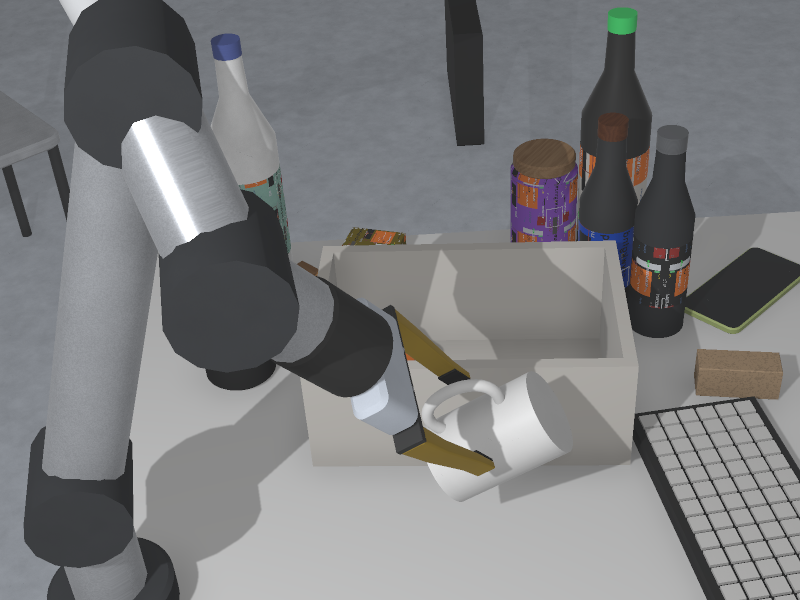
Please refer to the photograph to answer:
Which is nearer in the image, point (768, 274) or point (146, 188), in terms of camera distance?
point (146, 188)

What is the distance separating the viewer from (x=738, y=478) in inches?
39.89

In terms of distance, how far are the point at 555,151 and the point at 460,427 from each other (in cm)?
45.3

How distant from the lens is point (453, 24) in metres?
3.365

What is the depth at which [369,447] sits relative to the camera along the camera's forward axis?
106.2 centimetres

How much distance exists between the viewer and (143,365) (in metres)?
1.221

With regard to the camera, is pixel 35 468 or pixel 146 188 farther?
pixel 35 468

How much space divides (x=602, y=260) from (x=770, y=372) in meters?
0.197

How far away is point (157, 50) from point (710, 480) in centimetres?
63.9

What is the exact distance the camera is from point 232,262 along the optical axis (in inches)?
25.03

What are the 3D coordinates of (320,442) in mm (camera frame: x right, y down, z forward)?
(-75, 134, 1062)

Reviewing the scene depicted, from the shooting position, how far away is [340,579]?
968 mm

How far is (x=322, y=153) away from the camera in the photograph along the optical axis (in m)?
3.535

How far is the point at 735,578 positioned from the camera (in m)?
0.924

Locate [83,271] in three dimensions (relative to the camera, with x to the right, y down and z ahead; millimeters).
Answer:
(-206, -19, 734)

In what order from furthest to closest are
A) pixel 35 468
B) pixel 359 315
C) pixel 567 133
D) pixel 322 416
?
pixel 567 133 > pixel 322 416 > pixel 35 468 > pixel 359 315

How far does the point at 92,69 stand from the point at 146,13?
0.065 metres
